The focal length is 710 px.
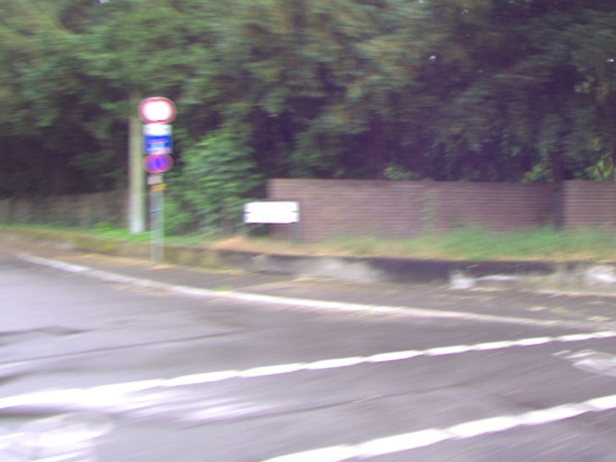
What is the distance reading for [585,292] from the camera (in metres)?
12.3

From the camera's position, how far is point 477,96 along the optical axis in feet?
47.4

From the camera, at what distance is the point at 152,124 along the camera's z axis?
678 inches

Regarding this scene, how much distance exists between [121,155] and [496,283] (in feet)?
51.9

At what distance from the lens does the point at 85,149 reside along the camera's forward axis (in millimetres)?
27628

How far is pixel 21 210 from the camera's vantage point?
35804 mm

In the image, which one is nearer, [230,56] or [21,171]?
[230,56]

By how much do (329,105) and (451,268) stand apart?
442cm

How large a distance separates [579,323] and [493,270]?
3145 millimetres

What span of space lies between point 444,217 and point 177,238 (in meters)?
6.61

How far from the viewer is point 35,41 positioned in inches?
852

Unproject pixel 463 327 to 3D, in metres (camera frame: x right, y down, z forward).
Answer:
(2.13, 1.27, 9.50)

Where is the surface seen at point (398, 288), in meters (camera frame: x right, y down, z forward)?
(1.65, 1.01, 12.80)

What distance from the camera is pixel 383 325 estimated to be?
10009mm

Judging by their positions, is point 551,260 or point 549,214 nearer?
point 551,260

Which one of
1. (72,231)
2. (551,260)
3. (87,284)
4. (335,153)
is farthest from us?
(72,231)

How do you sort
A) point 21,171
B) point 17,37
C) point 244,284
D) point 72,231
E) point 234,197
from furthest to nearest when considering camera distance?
point 21,171 > point 72,231 > point 17,37 > point 234,197 > point 244,284

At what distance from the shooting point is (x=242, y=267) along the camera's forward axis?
15469 mm

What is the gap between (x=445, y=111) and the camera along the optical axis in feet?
50.5

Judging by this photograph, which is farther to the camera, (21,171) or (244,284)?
(21,171)

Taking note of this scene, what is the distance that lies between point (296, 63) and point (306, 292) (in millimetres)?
4831

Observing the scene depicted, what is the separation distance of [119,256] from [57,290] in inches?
229

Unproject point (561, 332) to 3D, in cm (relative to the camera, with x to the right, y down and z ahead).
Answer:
(344, 133, 924)
